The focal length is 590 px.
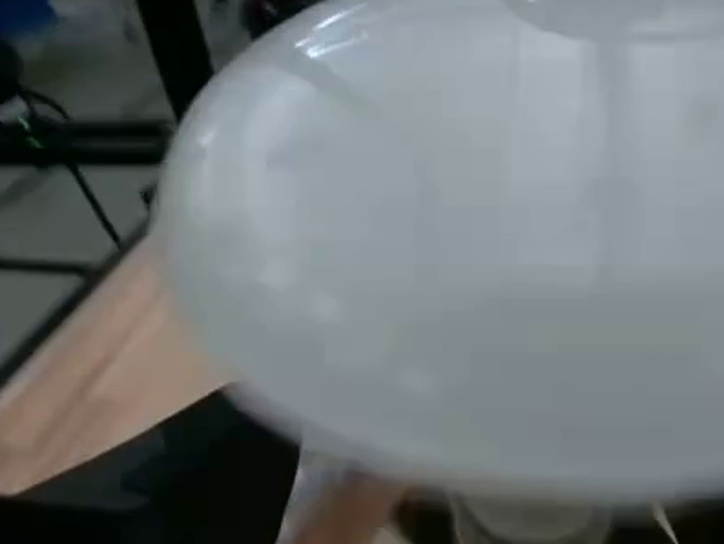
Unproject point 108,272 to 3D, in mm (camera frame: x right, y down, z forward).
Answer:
(-179, 1, 440)

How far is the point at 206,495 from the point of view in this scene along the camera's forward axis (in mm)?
68

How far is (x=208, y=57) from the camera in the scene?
0.497 meters

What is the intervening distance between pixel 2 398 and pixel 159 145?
30.0 centimetres

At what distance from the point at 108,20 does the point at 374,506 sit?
3310 mm

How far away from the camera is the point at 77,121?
0.638 metres

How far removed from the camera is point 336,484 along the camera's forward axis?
26.7 centimetres

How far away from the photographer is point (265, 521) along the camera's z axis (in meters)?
0.087

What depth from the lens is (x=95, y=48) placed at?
307.1 centimetres

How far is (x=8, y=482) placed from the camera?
29.8 centimetres

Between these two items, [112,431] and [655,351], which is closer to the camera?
[655,351]

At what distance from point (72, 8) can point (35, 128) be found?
9.302 feet

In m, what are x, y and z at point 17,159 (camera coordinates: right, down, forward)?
(-0.334, -0.109, 0.608)

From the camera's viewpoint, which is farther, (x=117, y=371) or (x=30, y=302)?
(x=30, y=302)

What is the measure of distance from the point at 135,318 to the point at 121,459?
1.125 ft

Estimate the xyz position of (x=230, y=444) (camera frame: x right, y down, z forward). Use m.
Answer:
(-0.016, 0.021, 0.074)

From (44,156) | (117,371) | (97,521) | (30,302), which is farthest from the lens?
(30,302)

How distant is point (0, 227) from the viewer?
2229 mm

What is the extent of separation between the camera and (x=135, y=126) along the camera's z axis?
0.614 metres

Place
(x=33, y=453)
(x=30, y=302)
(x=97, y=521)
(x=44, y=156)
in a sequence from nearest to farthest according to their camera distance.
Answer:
(x=97, y=521), (x=33, y=453), (x=44, y=156), (x=30, y=302)

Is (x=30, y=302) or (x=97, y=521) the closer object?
(x=97, y=521)

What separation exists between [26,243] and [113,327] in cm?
197.5

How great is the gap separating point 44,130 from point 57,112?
26 mm
